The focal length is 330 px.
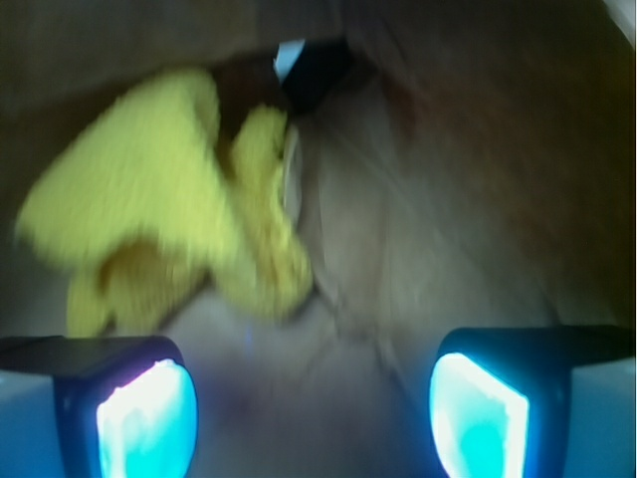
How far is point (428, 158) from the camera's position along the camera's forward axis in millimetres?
120

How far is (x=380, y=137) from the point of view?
121 millimetres

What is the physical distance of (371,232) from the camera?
11.9cm

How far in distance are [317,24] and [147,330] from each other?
100mm

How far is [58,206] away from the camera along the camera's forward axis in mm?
68

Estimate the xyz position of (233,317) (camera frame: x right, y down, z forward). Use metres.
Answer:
(-0.024, 0.025, 0.112)

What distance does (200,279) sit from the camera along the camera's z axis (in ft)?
0.357

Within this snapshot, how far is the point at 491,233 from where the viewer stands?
0.395 ft

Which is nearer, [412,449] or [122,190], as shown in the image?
[122,190]

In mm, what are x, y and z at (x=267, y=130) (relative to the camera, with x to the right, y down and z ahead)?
(-11, -34, 99)

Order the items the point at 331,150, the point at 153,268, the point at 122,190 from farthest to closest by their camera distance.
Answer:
the point at 331,150, the point at 153,268, the point at 122,190

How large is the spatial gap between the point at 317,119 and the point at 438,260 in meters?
0.070

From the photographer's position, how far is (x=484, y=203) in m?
0.119

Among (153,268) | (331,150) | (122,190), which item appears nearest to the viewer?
(122,190)

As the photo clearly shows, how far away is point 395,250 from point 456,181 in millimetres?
34

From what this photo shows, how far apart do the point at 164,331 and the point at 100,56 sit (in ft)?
0.269

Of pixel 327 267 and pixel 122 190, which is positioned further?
pixel 327 267

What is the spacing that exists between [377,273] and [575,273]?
7.0cm

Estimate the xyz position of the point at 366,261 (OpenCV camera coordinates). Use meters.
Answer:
(0.023, 0.006, 0.117)

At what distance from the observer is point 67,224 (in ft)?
0.222

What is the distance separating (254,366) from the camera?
107 millimetres

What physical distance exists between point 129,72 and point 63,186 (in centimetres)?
3.3

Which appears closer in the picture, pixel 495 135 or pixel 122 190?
pixel 122 190
